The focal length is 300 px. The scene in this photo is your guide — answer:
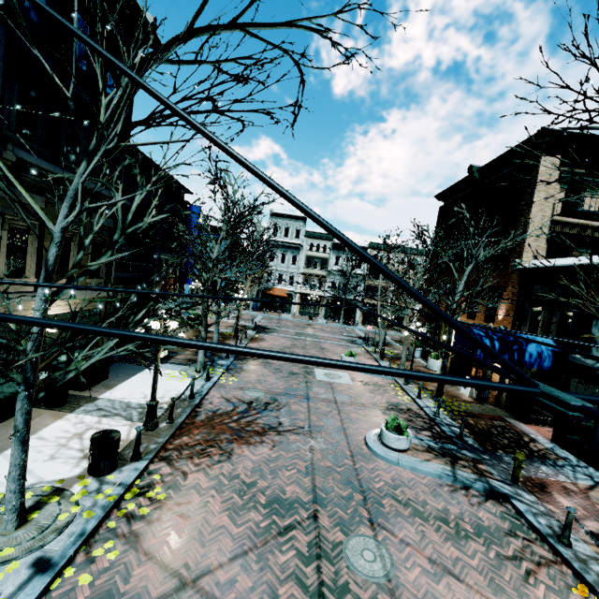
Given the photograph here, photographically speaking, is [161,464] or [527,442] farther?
[527,442]

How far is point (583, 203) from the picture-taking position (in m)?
15.1

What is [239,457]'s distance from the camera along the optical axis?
343 inches

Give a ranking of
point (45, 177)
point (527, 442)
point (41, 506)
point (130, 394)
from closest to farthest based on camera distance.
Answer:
point (41, 506) < point (45, 177) < point (130, 394) < point (527, 442)

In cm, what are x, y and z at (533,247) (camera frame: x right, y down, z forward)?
(1176, -261, 1502)

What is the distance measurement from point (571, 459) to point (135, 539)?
14.4 m

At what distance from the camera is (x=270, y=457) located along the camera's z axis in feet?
29.2

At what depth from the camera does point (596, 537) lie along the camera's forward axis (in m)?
7.36

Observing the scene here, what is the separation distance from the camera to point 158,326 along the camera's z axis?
8656mm

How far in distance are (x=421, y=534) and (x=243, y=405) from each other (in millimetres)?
7357

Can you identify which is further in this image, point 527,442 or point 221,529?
point 527,442

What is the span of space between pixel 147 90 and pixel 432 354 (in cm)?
2402

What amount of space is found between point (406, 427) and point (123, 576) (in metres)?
8.51

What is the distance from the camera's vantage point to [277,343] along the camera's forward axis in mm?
23953

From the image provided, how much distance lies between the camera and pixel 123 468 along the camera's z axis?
7367 millimetres

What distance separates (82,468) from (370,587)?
6807mm

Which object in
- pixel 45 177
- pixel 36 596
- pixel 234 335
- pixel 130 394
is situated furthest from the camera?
pixel 234 335

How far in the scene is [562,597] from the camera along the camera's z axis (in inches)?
227

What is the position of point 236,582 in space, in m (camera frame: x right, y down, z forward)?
(-1.10, 4.91, 5.20)

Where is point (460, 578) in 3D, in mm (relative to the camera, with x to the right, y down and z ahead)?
(3161, 5469, 5863)

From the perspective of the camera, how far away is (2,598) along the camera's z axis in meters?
4.33

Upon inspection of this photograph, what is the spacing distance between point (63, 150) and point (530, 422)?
21454 millimetres

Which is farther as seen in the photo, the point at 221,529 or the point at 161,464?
the point at 161,464
